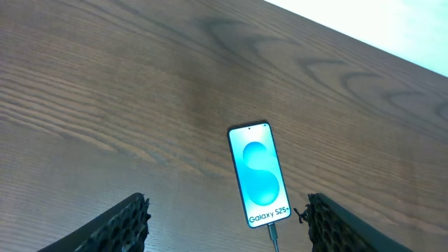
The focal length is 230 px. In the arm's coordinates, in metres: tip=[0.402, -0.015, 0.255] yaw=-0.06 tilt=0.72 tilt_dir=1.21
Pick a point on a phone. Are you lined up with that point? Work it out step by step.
Phone: at (262, 186)
Spot straight below the gripper: (181, 186)
Gap right in the image ≈ 0.125 m
Gap up in the image ≈ 0.000 m
Image right, in the arm's axes = (cos(yaw), sin(yaw)) = (cos(-0.06), sin(-0.06)) = (0.998, -0.060)
Image up, in the arm's axes = (-sin(yaw), cos(yaw)) = (0.060, 0.998)
Move = gap right × image right + gap up × image up = 0.125 × (0.998, -0.060) + 0.000 × (0.060, 0.998) = (0.125, -0.007) m
Target = tip + move = (0.402, -0.015) + (0.125, -0.007) = (0.527, -0.022) m
Length of the move = √(0.125² + (-0.007)²) = 0.125 m
Lined up (within 0.02 m)? 0.125 ≥ 0.02, so no
